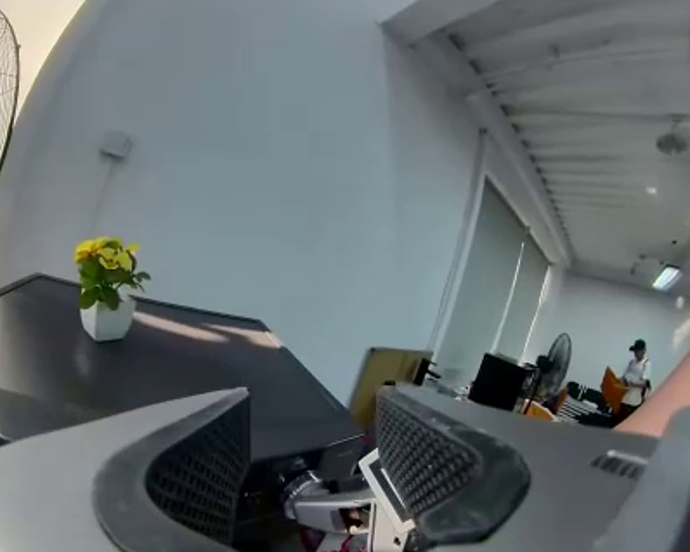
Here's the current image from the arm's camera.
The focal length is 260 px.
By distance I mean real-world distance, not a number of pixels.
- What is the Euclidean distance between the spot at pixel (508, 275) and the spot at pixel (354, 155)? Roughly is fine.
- roughly 2.83 m
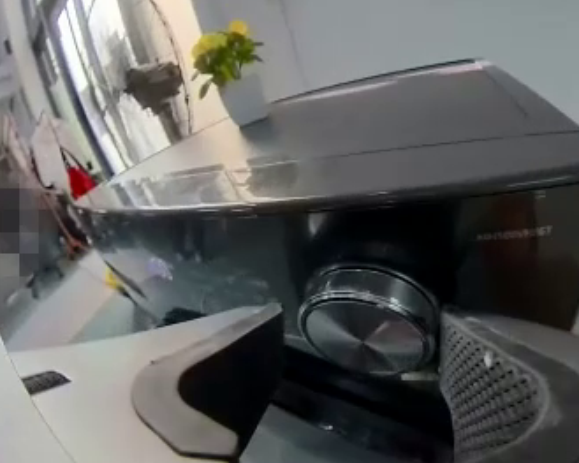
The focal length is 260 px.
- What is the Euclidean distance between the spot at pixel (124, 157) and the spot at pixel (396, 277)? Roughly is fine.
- roughly 2.96 m
